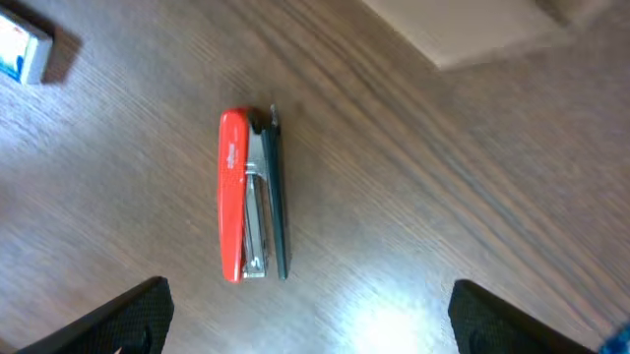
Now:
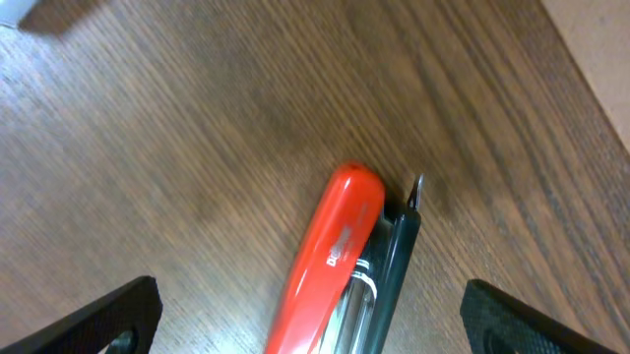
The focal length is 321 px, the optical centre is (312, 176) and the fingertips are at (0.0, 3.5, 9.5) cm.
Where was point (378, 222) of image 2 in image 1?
[249, 137]
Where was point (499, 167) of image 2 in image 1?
[333, 82]
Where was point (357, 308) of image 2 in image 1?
[260, 191]
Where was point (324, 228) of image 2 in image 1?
[221, 149]
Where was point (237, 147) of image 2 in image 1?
[174, 116]
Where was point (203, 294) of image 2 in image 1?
[186, 210]
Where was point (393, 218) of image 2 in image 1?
[259, 133]
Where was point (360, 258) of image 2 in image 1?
[247, 160]
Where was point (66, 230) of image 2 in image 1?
[102, 191]
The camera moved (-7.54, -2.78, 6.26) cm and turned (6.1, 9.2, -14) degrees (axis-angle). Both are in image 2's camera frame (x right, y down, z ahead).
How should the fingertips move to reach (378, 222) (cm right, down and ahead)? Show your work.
Same point in image 1: (249, 137)
Lens distortion: small
Without the rotation = (249, 137) rotated by (-6.1, -9.2, 14) degrees = (202, 149)
Shift in x = 202 - 378 = -176 px
Pixels from centre = 202 - 312 = -110 px
Depth = (focal length * move right - pixels from centre * move ahead) / shift = (321 * (-7.54) - (-110) * 6.26) / (-176) = (-2420.34 - (-688.6)) / (-176) = -1731.74 / (-176) = 9.8 cm
Right of the camera = (x - centre x) * depth / focal length = (378 - 312) * 9.8 / 321 = 2.0 cm
Down from the camera = (y - centre y) * depth / focal length = (222 - 176) * 9.8 / 321 = 1.4 cm
Offset = (right, down, depth) - fingertips = (2.0, 1.4, 9.8) - (0.0, 3.5, 9.5) = (2.0, -2.1, 0.3) cm
Is that point where the fingertips would close? maybe
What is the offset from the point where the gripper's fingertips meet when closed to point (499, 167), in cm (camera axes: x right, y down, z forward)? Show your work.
Same point in image 1: (333, 82)
Lens distortion: small
Without the rotation = (333, 82) rotated by (-6.1, -9.2, 14) degrees = (299, 119)
Shift in x = 299 - 499 = -200 px
Pixels from centre = 299 - 312 = -13 px
Depth = (focal length * move right - pixels from centre * move ahead) / shift = (321 * (-7.54) - (-13) * 6.26) / (-200) = (-2420.34 - (-81.38)) / (-200) = -2338.96 / (-200) = 11.7 cm
Right of the camera = (x - centre x) * depth / focal length = (499 - 312) * 11.7 / 321 = 6.8 cm
Down from the camera = (y - centre y) * depth / focal length = (167 - 176) * 11.7 / 321 = -0.3 cm
Offset = (right, down, depth) - fingertips = (6.8, -0.3, 11.7) - (0.0, 3.5, 9.5) = (6.8, -3.8, 2.2) cm
Is that point where the fingertips would close? no
